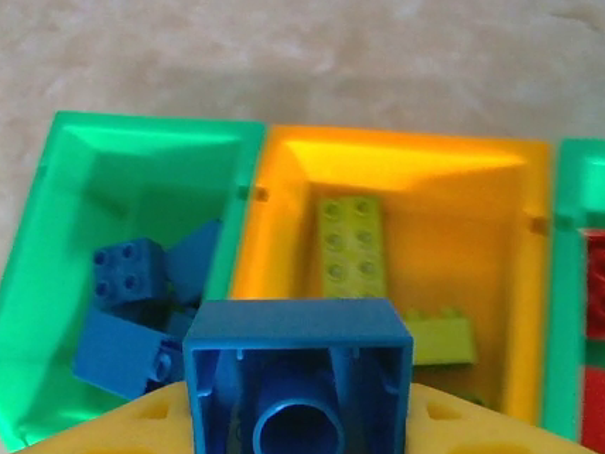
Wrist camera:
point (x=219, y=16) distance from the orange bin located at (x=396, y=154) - 20.5 cm
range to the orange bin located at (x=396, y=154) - 23.7 cm
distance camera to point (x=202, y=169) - 30.0 cm
